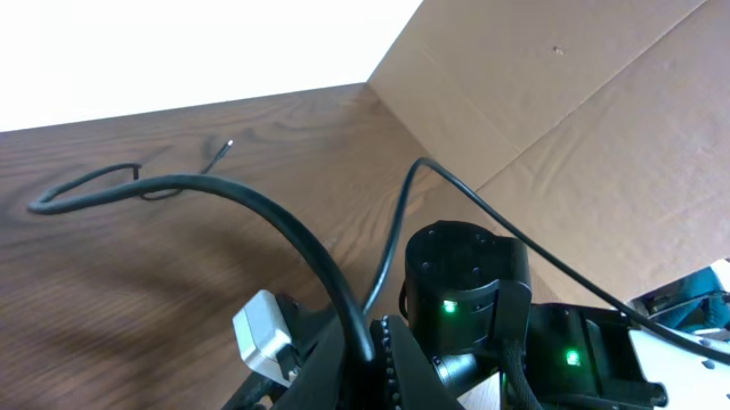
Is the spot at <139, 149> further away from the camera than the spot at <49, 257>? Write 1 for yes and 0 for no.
1

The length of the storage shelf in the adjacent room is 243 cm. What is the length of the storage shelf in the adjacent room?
The storage shelf in the adjacent room is 243 cm long.

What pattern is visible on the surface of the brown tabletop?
Dark wood grain

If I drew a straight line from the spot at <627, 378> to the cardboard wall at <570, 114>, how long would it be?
68.5 cm

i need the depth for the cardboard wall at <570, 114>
76.4 cm

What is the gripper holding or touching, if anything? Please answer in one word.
Cable

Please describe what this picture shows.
A wrist-mounted camera view shows black robotic equipment with green lights and a dark cable extending over a brown surface, with tan cardboard-like panels to the right.

